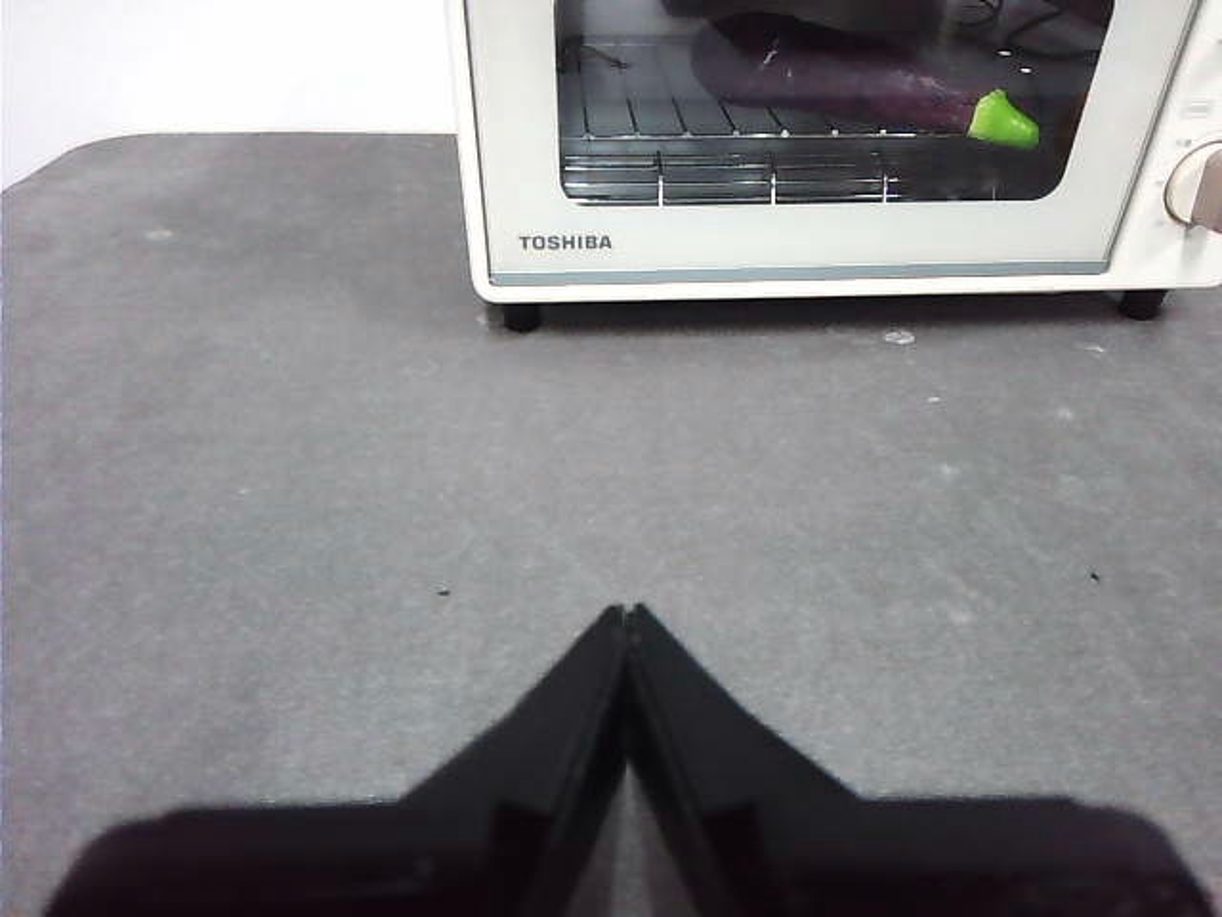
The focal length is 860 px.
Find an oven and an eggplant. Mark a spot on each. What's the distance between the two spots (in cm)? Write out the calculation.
Oven: pixel (659, 148), depth ≈ 36.7 cm
Eggplant: pixel (753, 58), depth ≈ 35.2 cm
Offset across the image ≈ 4.8 cm
Depth offset = 36.7 − 35.2 = 1.5 cm
Total distance = √(offset across the image² + depth offset²) = √(4.8² + 1.5²) = 5.0 cm
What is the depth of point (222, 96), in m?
0.683
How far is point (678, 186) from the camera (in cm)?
37.7
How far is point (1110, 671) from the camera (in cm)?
26.0
